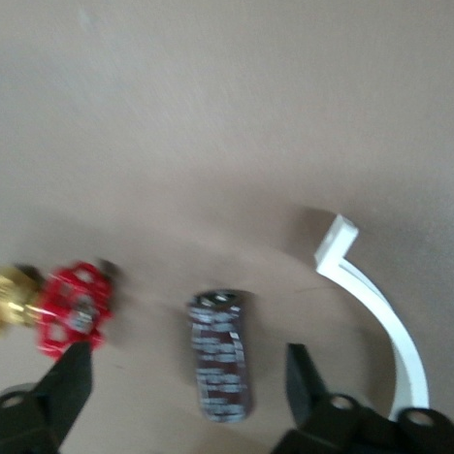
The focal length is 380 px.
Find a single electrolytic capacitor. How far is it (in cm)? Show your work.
Location: (219, 354)
Edge pixels: (218, 289), (223, 422)
Span in the image = √((223 - 218)² + (422 - 289)²) = 133 px
Actual span ≈ 6.4 cm
Distance = focal length · actual span / span in the image = 380 · 6.4 / 133 = 18.3 cm
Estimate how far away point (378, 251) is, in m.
0.19
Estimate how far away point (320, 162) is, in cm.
18.4
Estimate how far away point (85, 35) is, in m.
0.19
